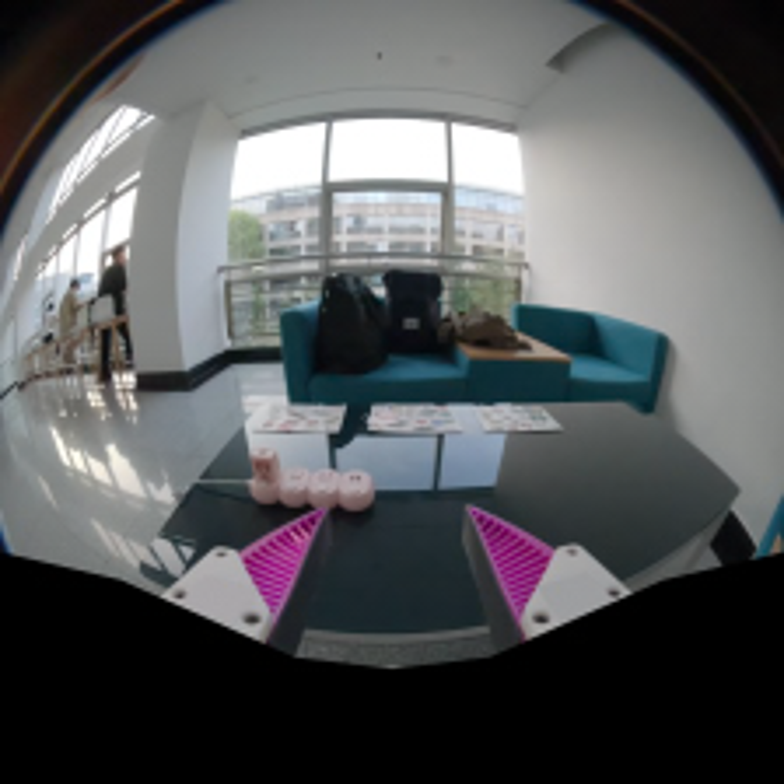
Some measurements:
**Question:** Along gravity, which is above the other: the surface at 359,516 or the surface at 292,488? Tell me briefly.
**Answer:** The surface at 292,488 is higher.

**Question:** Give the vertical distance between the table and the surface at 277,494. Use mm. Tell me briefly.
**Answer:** Its height is 26 mm.

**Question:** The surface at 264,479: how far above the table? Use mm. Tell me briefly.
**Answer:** It's 44 mm up.

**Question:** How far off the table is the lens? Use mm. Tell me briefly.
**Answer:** The camera is at 324 mm.

